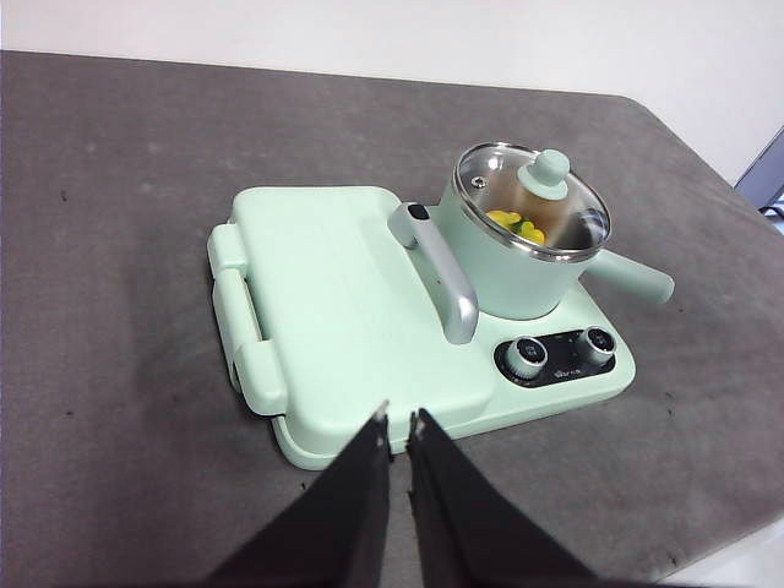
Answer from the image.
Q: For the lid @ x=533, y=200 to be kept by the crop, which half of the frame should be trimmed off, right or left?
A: left
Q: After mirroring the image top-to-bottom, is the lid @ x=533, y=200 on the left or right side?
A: right
